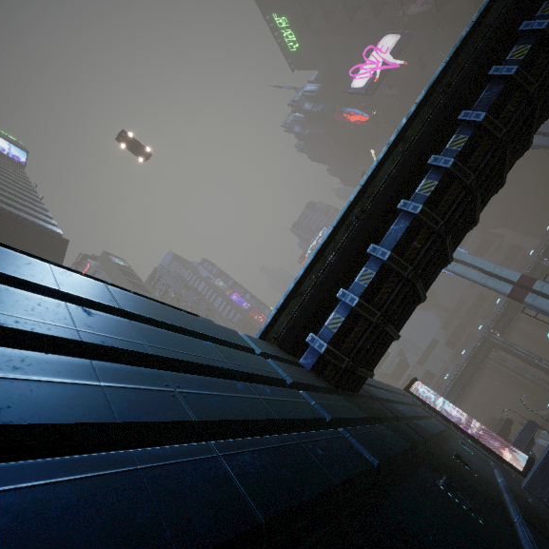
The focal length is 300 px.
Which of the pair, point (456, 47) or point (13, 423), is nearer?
point (13, 423)

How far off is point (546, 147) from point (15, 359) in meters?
39.3

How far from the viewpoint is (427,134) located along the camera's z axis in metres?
7.81

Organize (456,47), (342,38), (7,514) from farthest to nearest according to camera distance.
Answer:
(342,38) > (456,47) > (7,514)

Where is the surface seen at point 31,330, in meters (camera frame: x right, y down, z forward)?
(-1.89, 0.44, 2.31)

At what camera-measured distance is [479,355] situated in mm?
47262

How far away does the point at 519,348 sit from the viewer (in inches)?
1780

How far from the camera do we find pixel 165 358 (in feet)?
11.0

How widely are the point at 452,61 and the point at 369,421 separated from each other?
9.31 m

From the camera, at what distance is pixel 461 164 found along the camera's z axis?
7590 mm

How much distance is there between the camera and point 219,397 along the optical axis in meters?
3.30

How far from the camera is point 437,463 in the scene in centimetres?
835

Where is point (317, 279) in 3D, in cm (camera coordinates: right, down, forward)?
(109, 13, 795)

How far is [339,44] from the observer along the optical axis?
70227 mm

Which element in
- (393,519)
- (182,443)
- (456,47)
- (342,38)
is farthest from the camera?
(342,38)

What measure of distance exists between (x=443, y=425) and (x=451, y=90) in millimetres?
17029

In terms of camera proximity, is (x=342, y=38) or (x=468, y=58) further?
(x=342, y=38)

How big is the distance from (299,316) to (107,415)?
19.7 ft

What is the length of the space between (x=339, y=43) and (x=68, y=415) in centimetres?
8823

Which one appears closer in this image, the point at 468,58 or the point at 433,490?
the point at 433,490

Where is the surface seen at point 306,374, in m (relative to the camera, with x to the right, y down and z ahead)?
(0.73, 2.34, 7.14)

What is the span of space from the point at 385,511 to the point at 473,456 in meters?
15.0

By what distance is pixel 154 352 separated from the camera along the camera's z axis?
329 centimetres
